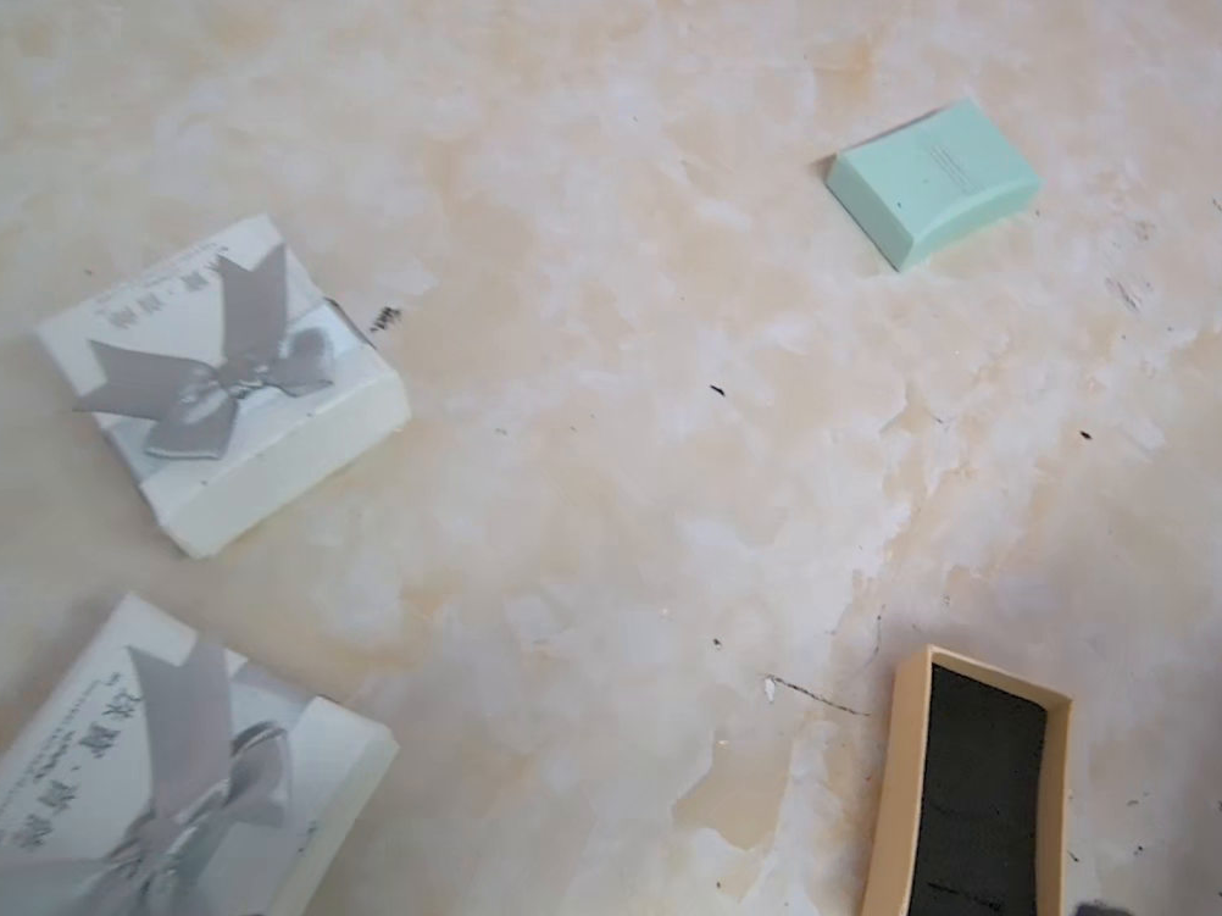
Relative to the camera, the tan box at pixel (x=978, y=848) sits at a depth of 23.8 centimeters.
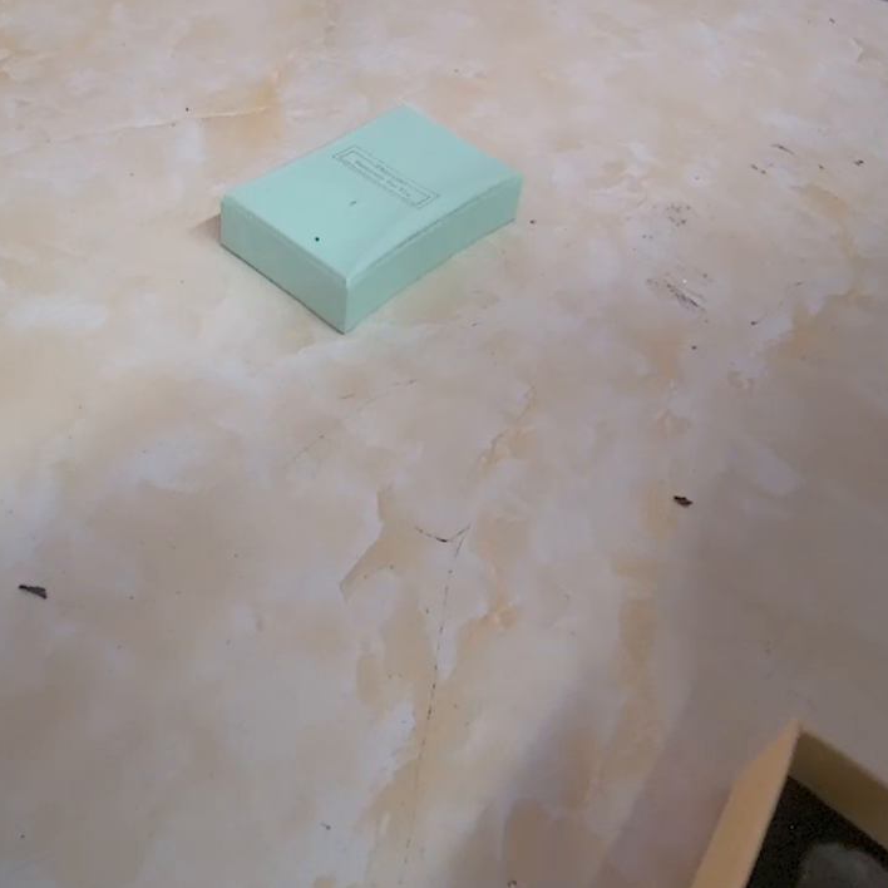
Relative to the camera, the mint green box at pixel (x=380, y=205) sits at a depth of 24.3 centimeters.
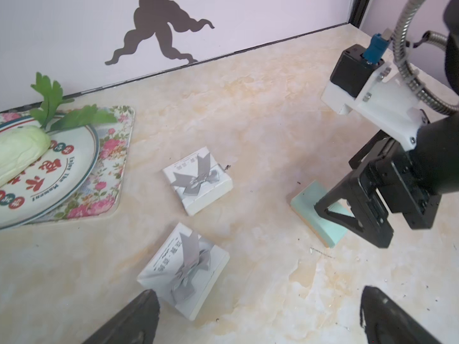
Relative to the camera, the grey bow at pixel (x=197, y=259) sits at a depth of 23.9 centimeters.
